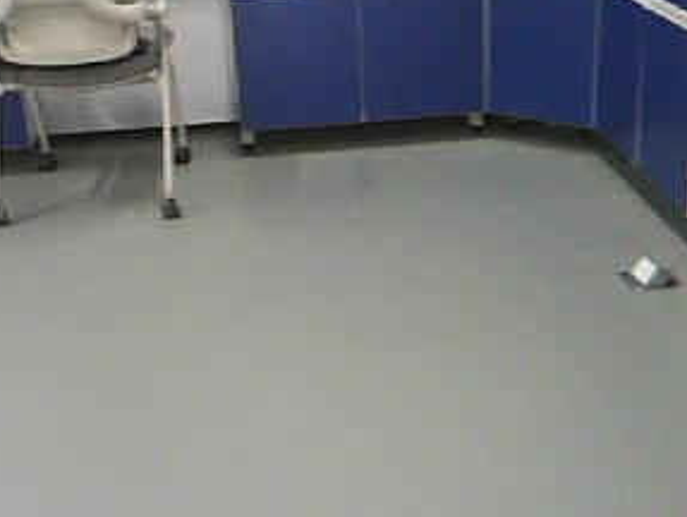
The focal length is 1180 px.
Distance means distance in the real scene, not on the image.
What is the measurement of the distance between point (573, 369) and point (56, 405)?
0.996m

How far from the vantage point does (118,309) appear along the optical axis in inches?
104.48

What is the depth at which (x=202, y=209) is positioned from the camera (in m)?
3.279

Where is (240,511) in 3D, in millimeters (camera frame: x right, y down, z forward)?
(-165, 407, 1882)

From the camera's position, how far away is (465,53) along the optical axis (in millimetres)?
3679

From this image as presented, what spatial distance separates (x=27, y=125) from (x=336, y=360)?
1.719 metres

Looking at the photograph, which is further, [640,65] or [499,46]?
[499,46]

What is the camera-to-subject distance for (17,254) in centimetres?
302.0

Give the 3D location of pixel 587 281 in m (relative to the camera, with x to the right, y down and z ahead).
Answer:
(0.547, 0.052, 2.664)

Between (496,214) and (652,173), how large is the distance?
40.3 cm

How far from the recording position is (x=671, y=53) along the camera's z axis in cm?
284.0

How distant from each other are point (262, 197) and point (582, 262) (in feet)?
3.247

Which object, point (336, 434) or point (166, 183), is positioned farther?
point (166, 183)

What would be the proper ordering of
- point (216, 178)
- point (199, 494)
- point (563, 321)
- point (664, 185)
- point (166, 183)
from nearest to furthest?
1. point (199, 494)
2. point (563, 321)
3. point (664, 185)
4. point (166, 183)
5. point (216, 178)

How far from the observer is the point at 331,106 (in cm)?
370.8

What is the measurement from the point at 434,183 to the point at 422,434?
140.3 cm

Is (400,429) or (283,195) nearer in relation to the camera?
(400,429)

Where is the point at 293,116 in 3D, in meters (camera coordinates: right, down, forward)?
(-0.156, -0.444, 3.707)

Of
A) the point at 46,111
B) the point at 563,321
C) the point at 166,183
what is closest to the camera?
the point at 563,321

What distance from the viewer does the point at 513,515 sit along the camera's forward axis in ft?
6.042

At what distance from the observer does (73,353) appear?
2.462 meters

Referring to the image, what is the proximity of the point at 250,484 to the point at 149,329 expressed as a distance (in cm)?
68.4

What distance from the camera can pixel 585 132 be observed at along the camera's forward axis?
12.324ft
